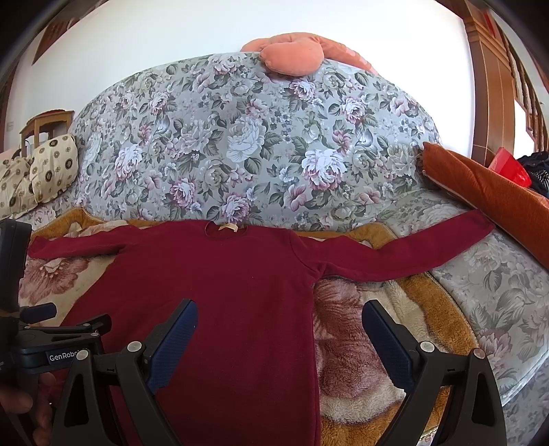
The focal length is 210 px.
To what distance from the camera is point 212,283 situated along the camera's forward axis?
0.975 ft

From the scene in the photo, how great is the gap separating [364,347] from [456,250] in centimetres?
25.6

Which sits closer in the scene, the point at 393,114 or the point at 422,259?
the point at 422,259

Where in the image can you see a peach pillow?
[292,58]

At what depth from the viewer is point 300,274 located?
32.4 centimetres

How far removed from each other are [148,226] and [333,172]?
0.52m

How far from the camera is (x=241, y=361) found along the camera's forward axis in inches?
7.56

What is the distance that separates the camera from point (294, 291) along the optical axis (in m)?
0.29

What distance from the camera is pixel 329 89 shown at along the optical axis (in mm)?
483

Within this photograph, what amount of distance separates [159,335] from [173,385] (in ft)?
0.45

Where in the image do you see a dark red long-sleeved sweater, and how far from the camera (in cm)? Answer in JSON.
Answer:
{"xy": [233, 274], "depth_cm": 32.2}

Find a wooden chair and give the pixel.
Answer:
(41, 127)

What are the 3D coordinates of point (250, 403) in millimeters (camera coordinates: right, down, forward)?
(-23, 144, 150)

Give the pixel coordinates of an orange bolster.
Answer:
[491, 185]

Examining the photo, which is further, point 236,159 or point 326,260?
point 236,159

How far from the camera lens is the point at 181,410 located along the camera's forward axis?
0.13 m

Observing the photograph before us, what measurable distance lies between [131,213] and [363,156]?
69.8cm

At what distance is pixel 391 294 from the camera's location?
0.986 ft

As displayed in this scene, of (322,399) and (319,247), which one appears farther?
(319,247)

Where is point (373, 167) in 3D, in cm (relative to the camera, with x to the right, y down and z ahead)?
(26.7, -21.0, 51.6)

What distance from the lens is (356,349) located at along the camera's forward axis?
0.689 feet
